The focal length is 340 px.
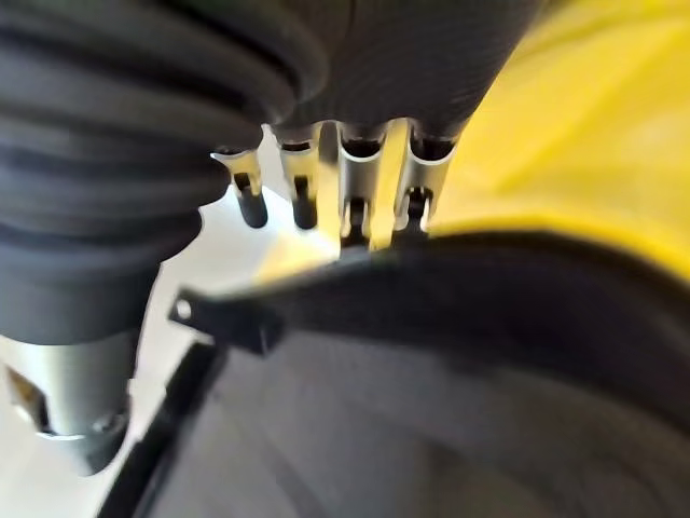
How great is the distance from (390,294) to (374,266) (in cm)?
1.6

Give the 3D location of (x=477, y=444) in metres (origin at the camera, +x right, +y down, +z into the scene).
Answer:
(0.059, 0.067, 0.135)

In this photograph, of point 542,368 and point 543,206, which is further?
point 543,206

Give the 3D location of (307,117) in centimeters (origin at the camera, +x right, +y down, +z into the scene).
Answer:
(-0.5, -4.0, 8.6)

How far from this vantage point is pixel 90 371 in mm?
108

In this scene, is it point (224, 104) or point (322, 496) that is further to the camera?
point (322, 496)

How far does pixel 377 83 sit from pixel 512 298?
0.104 meters

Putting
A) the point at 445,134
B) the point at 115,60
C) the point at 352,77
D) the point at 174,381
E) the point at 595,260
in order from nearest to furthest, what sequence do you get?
the point at 115,60, the point at 352,77, the point at 445,134, the point at 595,260, the point at 174,381

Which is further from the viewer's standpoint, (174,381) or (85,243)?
(174,381)

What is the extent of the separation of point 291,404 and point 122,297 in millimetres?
103

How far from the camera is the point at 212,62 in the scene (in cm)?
5.2

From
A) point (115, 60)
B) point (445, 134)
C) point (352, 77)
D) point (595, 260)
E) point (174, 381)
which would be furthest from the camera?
point (174, 381)

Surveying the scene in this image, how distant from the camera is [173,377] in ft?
0.666

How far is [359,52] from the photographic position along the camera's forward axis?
65 millimetres

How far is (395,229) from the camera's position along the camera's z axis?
0.538ft

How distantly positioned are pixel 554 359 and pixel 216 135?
0.145 meters

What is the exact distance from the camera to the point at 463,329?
0.471 feet

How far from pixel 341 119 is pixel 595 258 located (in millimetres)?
126

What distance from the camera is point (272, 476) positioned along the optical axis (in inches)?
6.19

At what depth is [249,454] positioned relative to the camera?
165 mm

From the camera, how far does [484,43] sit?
0.215 feet

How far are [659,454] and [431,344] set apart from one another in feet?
0.293

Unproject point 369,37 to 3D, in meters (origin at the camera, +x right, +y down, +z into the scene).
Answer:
(0.007, -0.043, 0.062)
